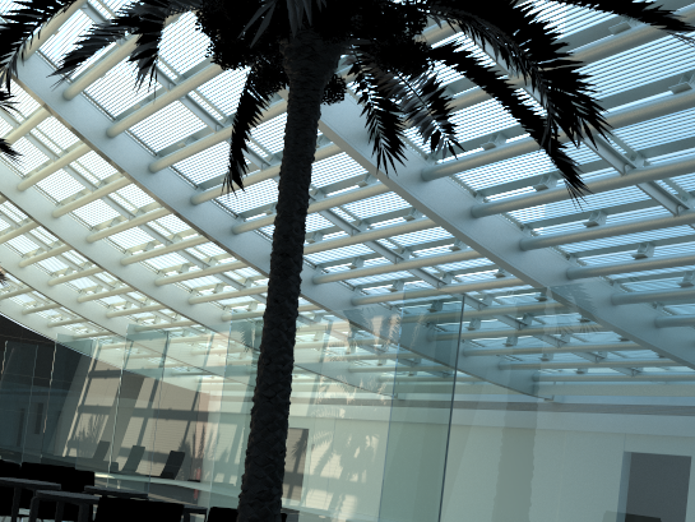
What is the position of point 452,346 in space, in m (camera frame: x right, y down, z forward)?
(0.75, 0.62, 8.02)

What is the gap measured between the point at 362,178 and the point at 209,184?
404cm

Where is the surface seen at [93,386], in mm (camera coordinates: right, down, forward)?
(-3474, 1703, 14961)

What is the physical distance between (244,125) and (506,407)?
12.5ft

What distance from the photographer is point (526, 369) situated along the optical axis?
7.37 metres

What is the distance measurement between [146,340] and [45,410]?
482cm

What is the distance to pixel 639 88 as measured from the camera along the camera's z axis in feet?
40.8

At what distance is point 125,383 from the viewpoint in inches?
496

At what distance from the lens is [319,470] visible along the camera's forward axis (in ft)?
30.8

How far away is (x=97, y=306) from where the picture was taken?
104 feet

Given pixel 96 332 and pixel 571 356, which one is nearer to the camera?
pixel 571 356

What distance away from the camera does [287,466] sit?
9.87 meters

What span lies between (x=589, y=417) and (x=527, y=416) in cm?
57

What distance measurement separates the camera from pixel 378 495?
8.55 meters

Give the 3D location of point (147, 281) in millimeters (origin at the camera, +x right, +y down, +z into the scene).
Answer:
(-4733, 485, 26149)

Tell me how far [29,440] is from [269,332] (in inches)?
418

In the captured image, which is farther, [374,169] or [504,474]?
[374,169]

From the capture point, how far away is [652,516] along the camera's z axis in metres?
6.20

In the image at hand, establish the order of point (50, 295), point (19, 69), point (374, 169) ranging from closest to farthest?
point (374, 169)
point (19, 69)
point (50, 295)

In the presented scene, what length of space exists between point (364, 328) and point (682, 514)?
12.1ft

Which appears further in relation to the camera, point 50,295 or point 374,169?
point 50,295

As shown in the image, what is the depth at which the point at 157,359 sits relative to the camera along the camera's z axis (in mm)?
12838

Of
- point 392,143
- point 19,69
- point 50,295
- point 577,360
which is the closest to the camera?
point 577,360
